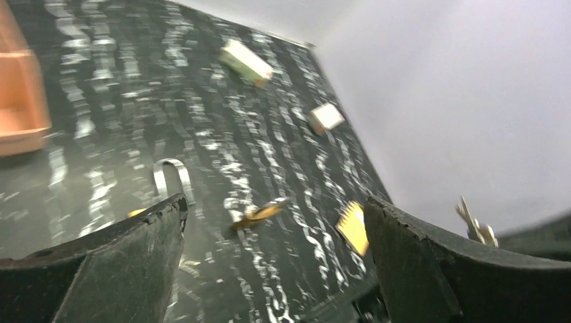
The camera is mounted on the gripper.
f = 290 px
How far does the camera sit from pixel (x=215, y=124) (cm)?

Around 54.6 centimetres

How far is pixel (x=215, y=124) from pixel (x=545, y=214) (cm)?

Around 72.4 centimetres

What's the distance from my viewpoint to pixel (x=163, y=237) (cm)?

Around 11.5 centimetres

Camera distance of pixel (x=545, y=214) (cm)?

Around 62.3 centimetres

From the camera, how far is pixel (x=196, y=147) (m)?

Around 0.494 metres

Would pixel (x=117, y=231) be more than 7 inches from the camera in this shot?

No

